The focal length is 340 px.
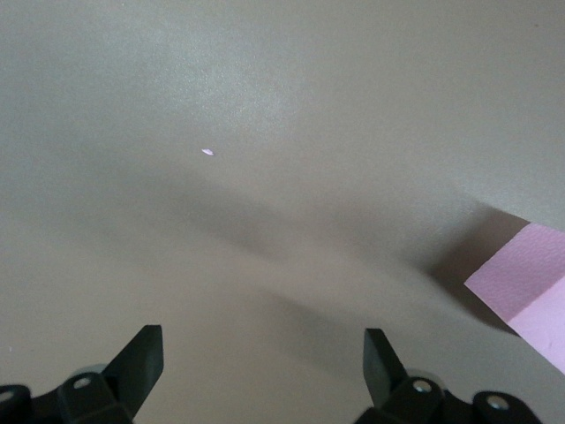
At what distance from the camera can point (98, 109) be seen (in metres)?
0.242

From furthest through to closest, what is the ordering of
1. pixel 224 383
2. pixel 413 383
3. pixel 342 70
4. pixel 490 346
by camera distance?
1. pixel 224 383
2. pixel 490 346
3. pixel 342 70
4. pixel 413 383

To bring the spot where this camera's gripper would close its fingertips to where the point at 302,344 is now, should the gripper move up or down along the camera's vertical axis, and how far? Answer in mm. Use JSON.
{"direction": "down", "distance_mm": 36}

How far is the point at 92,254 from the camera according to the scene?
262 millimetres

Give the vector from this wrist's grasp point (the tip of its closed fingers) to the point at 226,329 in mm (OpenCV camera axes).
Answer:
(-35, 25, 98)

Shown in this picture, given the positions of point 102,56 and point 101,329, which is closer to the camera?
point 102,56

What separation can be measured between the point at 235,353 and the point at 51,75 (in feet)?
0.800

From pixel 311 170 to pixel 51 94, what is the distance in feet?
0.636

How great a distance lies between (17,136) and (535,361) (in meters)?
0.412

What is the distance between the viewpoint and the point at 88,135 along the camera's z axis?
24.6cm

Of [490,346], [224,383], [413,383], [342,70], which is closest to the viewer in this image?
[413,383]

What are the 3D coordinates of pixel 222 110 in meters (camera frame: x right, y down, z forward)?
(-0.043, -0.072, 0.234)

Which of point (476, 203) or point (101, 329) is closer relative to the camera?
point (476, 203)

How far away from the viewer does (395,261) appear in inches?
9.48

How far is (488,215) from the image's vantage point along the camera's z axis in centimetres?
23.0

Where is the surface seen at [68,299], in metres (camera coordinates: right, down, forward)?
(-0.173, 0.067, 0.270)

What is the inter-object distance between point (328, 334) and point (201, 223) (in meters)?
0.125

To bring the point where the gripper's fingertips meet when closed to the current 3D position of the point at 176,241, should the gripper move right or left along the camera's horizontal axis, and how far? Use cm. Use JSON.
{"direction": "left", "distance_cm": 7.1}

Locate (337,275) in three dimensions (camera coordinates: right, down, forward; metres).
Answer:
(0.038, 0.043, 0.246)

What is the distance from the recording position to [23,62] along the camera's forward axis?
9.48 inches

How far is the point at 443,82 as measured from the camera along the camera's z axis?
0.218m

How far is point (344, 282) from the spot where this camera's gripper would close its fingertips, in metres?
0.099

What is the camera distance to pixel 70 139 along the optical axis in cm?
24.7

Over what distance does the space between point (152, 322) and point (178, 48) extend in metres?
0.203

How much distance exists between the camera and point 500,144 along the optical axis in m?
0.221

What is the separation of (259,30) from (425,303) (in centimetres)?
21.9
